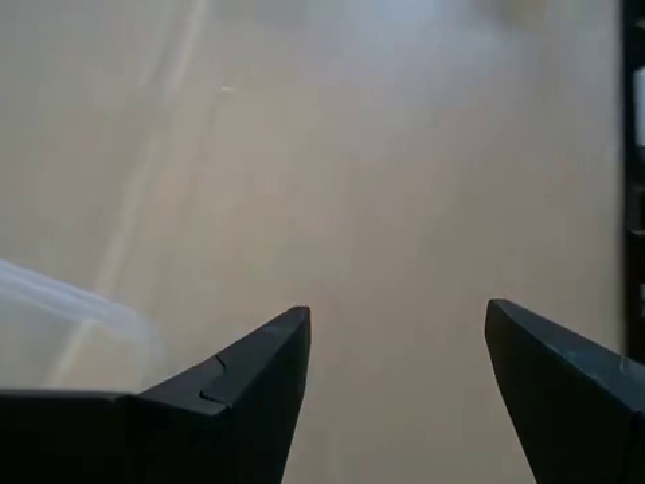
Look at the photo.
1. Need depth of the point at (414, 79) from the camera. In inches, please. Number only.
14.3
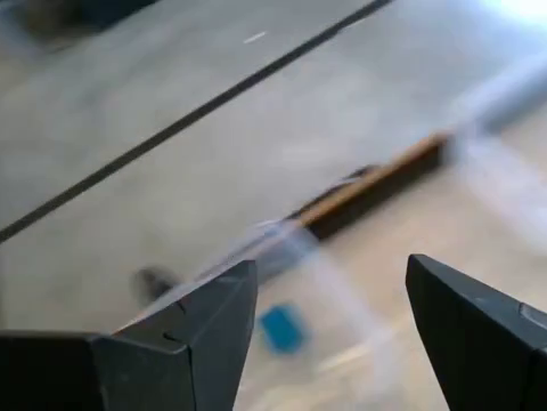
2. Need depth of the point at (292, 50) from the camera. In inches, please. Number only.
57.3
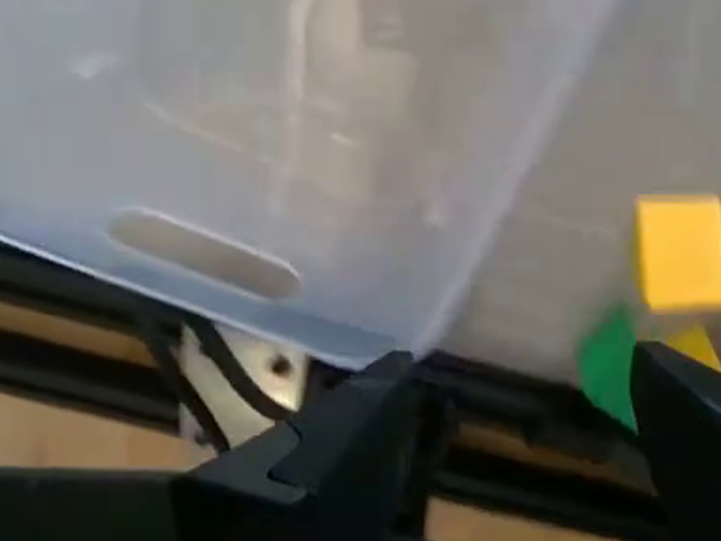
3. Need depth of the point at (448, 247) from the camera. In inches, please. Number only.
9.6
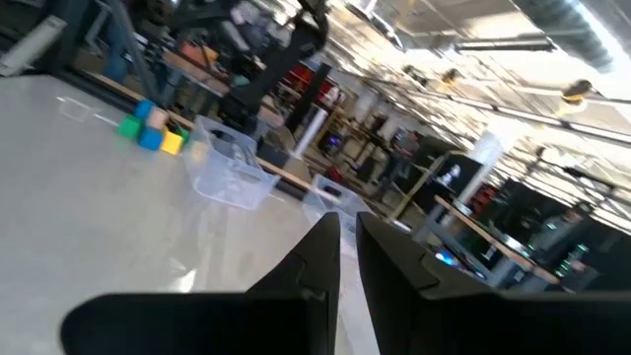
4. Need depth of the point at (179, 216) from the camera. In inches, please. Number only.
17.2
